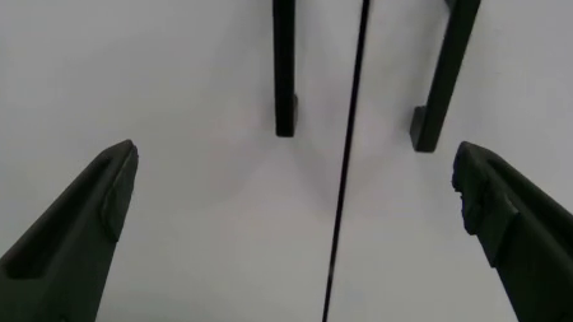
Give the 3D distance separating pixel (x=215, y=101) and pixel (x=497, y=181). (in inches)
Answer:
7.0 inches
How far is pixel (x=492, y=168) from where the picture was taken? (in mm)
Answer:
111 millimeters
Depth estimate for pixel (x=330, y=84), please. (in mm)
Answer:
233 millimeters
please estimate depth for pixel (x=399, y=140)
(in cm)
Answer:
24.8 centimeters
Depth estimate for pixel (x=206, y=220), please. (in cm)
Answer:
31.5 centimeters
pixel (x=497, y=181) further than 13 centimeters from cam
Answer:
no
